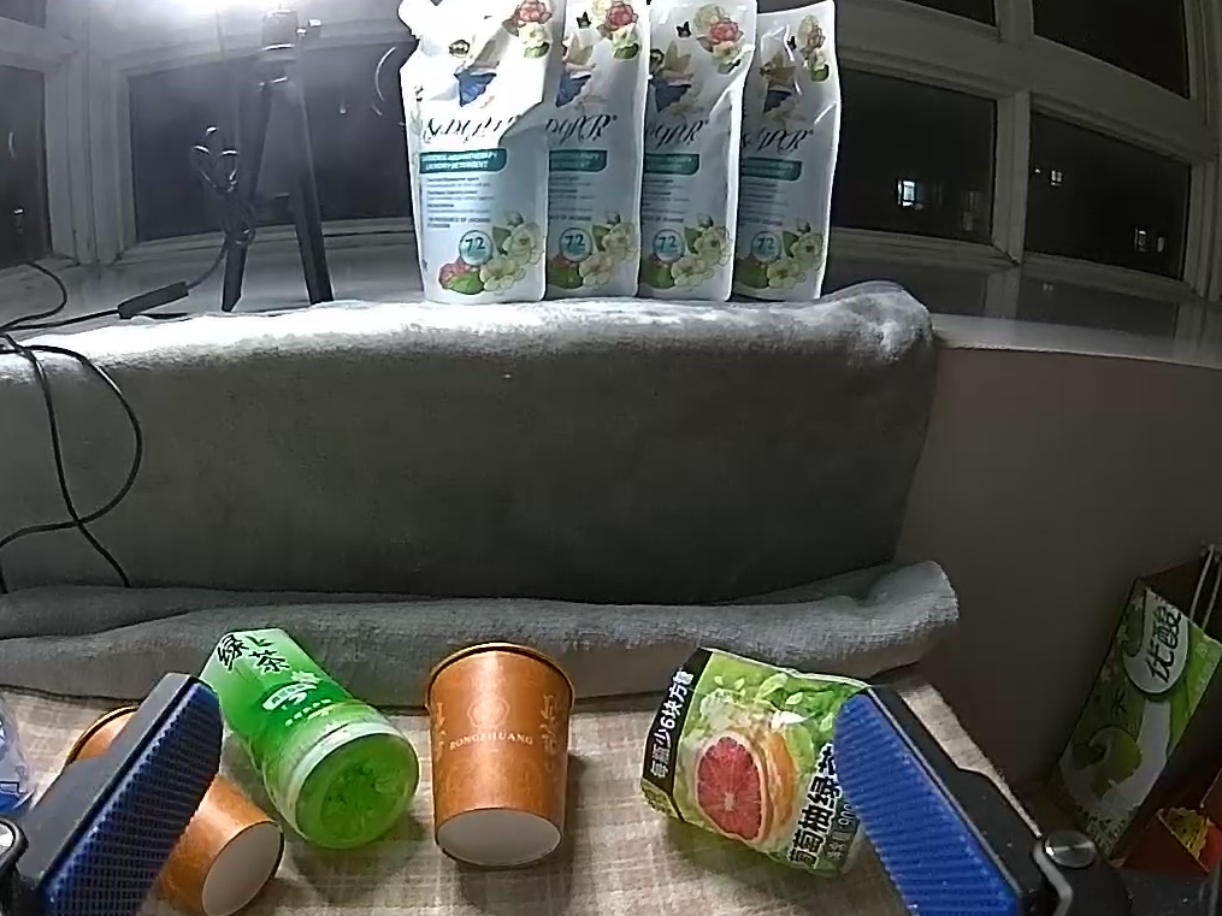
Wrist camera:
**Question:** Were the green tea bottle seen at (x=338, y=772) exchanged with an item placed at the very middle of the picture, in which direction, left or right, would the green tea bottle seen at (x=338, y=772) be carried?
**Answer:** Right.

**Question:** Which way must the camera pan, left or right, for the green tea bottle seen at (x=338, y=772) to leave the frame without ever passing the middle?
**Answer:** Right.

